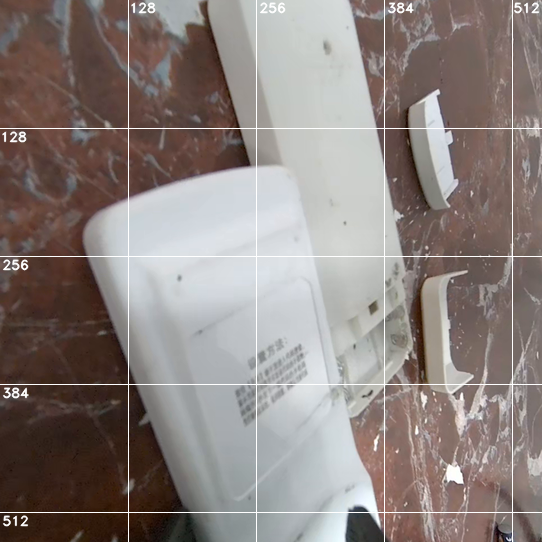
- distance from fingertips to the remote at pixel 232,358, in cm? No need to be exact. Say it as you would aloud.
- four centimetres
